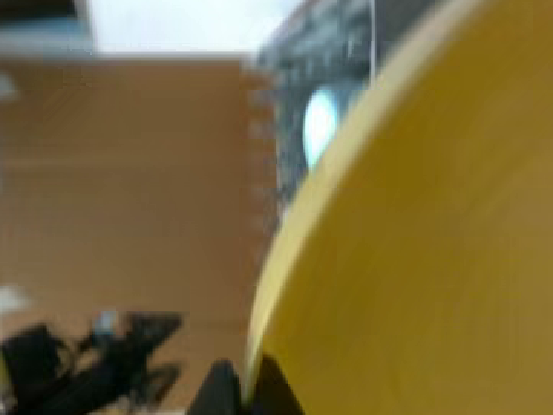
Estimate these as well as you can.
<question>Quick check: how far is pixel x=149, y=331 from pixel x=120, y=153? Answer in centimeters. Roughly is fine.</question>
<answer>57 cm.</answer>
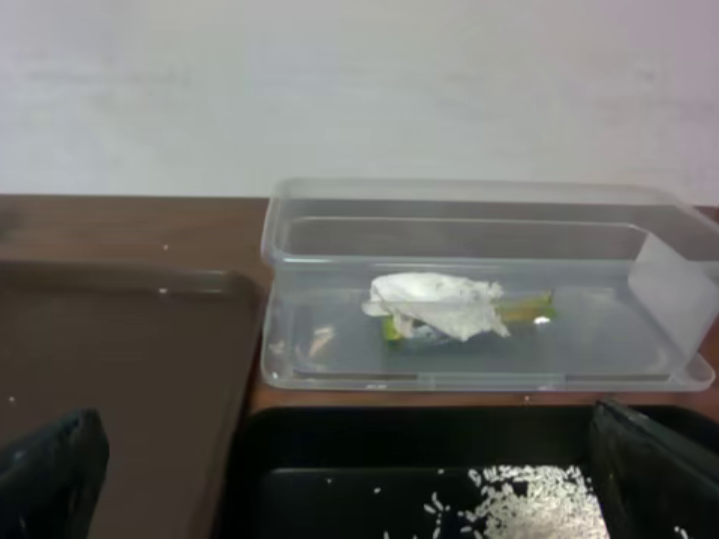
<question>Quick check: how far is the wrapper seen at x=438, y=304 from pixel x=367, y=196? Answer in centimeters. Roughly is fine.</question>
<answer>12 cm.</answer>
